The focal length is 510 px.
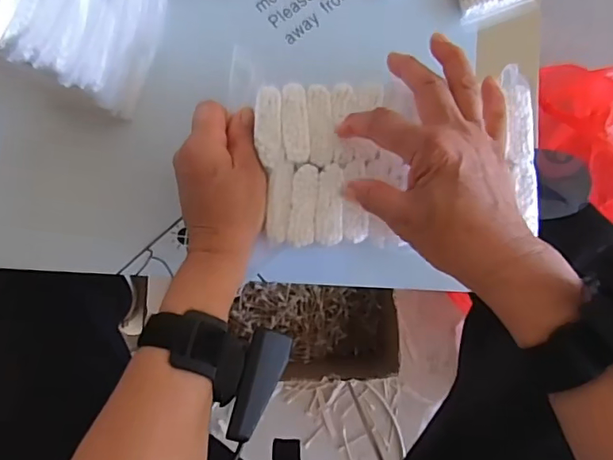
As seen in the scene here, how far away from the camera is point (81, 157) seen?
457 millimetres

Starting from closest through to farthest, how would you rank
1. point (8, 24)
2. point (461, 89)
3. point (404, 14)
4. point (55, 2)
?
point (8, 24) < point (55, 2) < point (461, 89) < point (404, 14)

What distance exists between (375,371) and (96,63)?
54.2 cm

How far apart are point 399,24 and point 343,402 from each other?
63.4 cm

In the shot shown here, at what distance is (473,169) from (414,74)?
0.273 feet

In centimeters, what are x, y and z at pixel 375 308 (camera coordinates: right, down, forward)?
(11.2, 12.5, 83.8)

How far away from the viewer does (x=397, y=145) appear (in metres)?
0.296

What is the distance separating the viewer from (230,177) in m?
0.339

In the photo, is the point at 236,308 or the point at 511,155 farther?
the point at 236,308

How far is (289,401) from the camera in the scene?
2.815ft

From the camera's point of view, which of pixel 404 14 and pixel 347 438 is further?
pixel 347 438

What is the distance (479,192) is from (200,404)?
0.197m

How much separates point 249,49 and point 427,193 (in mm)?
229

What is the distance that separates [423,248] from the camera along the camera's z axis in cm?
29.2

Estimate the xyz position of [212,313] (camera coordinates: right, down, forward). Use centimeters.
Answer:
(-5.8, 5.1, 32.5)

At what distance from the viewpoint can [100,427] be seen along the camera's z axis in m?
0.287

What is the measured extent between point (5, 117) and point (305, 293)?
502mm

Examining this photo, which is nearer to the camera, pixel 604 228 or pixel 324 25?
pixel 324 25

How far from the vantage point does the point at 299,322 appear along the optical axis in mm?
808

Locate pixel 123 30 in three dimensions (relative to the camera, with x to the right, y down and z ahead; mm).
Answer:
(-123, -135, 340)

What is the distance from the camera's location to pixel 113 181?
0.476m

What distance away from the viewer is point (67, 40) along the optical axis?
0.909ft

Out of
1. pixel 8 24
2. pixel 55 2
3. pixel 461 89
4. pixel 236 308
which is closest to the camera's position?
pixel 8 24
